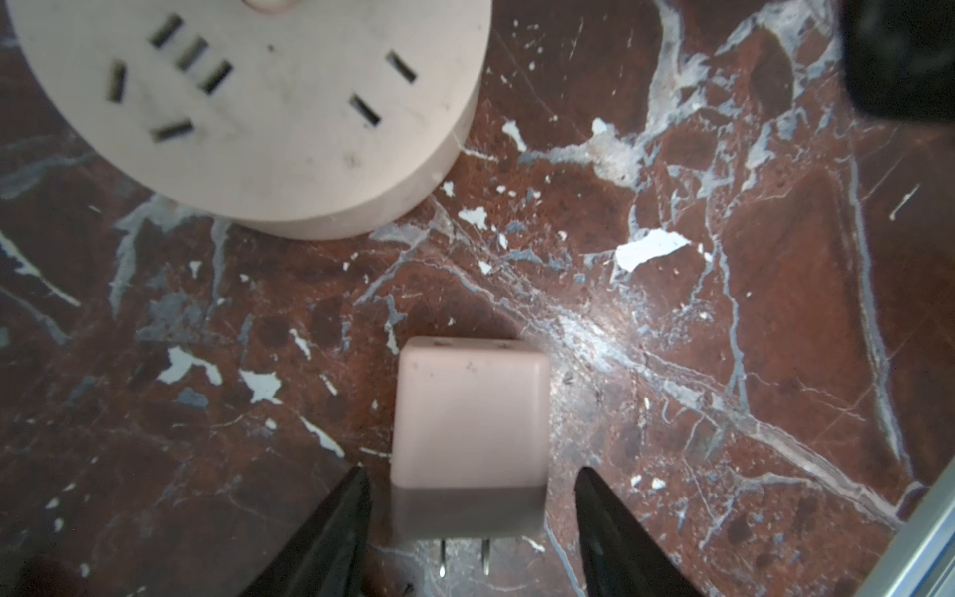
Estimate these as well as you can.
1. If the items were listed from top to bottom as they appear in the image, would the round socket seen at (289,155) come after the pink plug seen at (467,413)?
no
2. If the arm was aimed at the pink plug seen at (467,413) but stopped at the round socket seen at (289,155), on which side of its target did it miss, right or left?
left
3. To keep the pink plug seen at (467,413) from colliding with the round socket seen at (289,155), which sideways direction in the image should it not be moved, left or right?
left
